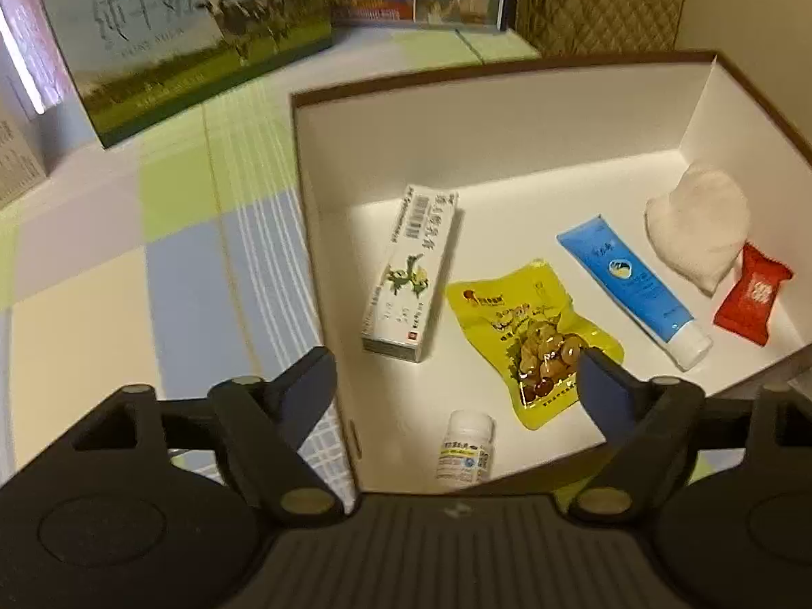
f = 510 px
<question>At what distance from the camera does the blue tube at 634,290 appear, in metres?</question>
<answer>0.348 m</answer>
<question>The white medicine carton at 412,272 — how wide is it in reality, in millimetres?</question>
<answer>37 mm</answer>
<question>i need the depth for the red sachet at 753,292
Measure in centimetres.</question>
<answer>33.1 cm</answer>
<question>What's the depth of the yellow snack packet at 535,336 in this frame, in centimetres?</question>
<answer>31.6 cm</answer>
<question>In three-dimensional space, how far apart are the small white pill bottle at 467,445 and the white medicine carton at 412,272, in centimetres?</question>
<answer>11.7 cm</answer>
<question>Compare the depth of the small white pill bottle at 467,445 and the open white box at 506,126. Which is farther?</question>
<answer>the open white box</answer>
